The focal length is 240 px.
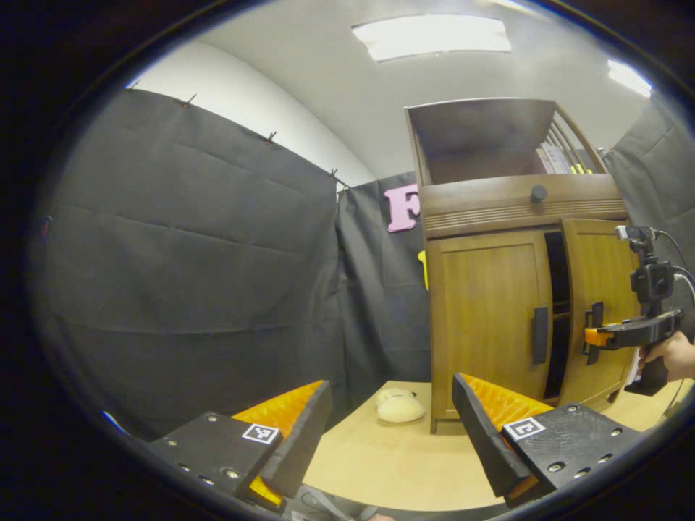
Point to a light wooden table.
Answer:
(397, 456)

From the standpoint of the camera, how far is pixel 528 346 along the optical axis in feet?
0.679

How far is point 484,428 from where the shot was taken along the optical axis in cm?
5.7

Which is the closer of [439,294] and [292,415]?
[292,415]

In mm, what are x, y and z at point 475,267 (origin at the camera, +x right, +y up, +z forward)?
(157, -9, 254)

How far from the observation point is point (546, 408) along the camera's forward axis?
51 millimetres

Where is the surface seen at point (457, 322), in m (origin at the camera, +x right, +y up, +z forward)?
(0.135, -0.088, 0.255)

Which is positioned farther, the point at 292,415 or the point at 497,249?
the point at 497,249

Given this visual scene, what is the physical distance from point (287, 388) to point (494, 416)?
0.755 meters

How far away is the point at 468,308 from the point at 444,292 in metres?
0.038

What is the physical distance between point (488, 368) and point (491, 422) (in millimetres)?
219

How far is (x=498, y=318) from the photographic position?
0.233m

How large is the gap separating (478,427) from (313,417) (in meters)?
0.078

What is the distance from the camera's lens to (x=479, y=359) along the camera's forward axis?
23.3 cm

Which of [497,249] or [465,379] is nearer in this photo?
[465,379]

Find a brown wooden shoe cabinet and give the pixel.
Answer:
[491,209]

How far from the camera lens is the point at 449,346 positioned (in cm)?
25.4

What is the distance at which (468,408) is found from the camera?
8.2cm

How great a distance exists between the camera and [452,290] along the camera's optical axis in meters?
0.263
